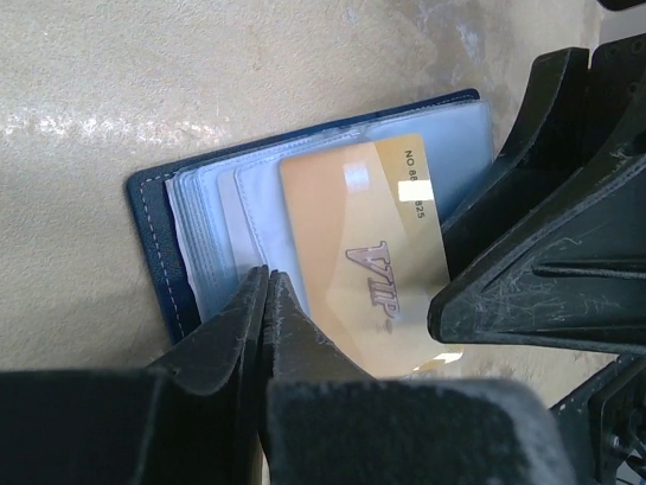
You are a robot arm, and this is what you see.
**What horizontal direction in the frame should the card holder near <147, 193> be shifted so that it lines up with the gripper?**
right

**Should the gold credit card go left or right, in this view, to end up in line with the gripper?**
left

